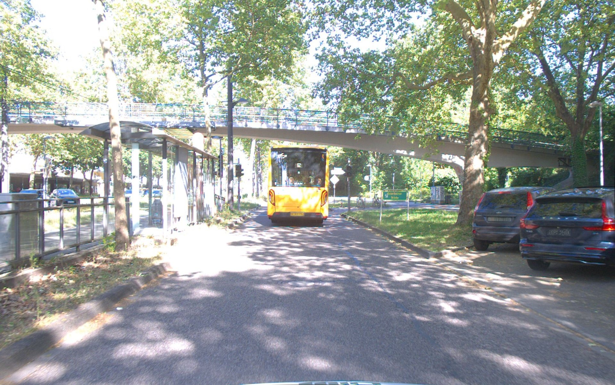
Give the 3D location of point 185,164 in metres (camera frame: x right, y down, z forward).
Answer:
(-3.68, -0.69, 15.05)

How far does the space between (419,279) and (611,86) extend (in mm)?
28276

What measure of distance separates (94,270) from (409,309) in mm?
5132

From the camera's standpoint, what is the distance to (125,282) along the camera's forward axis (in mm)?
7488

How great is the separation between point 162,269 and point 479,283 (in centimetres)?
546

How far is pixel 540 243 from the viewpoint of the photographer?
880 cm

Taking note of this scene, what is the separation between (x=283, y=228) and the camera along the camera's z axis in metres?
19.9

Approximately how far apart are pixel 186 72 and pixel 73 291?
21.6m

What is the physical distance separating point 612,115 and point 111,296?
123 ft

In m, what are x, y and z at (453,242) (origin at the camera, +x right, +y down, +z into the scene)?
(3.70, 1.32, 13.58)

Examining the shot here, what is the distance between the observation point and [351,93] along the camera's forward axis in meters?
25.6

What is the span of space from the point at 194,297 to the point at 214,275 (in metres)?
1.87

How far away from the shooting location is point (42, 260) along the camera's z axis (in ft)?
26.2

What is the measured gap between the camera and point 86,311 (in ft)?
19.4

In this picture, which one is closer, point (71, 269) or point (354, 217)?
point (71, 269)

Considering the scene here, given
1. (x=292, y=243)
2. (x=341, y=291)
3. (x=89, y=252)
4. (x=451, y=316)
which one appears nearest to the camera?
(x=451, y=316)

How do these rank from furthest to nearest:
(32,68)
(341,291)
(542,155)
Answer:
(542,155), (32,68), (341,291)

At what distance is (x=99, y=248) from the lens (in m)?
9.98

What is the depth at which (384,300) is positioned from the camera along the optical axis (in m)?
7.31

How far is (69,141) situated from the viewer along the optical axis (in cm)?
7122

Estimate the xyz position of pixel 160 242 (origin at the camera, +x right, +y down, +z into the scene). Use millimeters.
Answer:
(-3566, 1184, 12147)

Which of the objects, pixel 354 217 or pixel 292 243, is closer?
pixel 292 243

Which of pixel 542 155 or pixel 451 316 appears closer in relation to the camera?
pixel 451 316
